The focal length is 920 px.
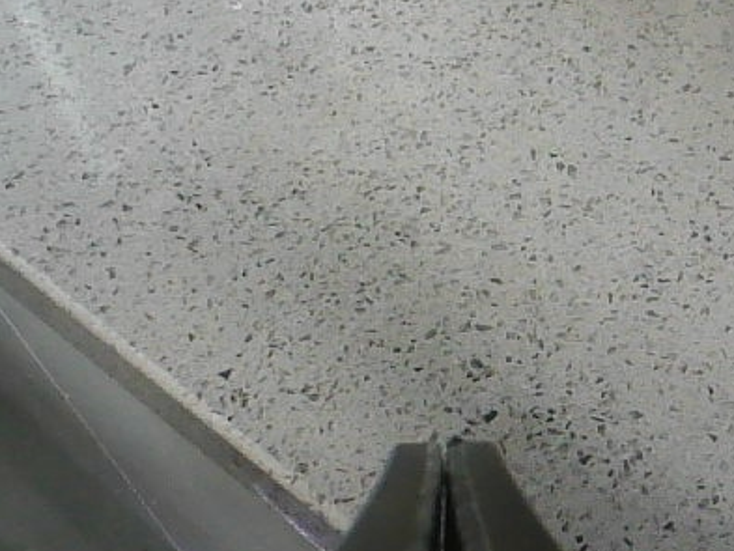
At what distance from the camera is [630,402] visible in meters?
0.220

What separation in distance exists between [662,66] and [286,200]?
12.3 centimetres

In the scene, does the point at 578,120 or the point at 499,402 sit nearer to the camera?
the point at 499,402

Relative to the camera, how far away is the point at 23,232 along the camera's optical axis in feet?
0.833

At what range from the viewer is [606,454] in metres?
0.213

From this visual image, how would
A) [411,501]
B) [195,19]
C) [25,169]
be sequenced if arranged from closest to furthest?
[411,501], [25,169], [195,19]

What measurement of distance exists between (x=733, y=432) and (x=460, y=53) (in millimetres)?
140

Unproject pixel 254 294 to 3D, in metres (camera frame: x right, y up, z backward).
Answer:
(-0.029, -0.005, -0.241)

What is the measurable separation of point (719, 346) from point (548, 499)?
0.201 ft

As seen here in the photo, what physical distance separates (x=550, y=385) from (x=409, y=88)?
104 mm

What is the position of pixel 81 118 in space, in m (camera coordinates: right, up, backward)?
(-0.082, 0.045, -0.274)

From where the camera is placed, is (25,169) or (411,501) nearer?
(411,501)

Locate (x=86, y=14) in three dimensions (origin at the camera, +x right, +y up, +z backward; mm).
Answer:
(-86, 81, -296)

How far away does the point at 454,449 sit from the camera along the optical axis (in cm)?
11.0

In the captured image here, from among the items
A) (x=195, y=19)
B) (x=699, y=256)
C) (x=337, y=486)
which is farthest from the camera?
(x=195, y=19)

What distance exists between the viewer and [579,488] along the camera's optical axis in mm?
210

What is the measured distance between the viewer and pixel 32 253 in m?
0.250

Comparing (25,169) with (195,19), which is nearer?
(25,169)

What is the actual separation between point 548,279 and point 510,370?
0.029m

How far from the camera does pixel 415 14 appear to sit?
0.293 m

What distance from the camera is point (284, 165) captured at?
26.3cm

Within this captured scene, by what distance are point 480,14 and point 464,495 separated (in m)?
0.226

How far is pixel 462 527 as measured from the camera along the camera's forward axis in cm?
8.9
